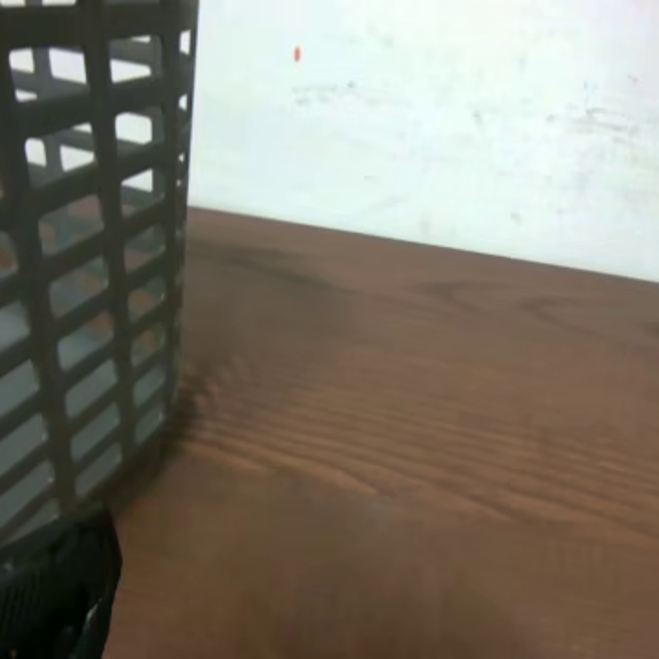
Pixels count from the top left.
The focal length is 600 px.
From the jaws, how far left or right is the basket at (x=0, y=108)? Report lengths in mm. Left 100 mm.
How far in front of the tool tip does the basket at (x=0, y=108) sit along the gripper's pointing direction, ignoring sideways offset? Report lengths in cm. 8.8 cm.
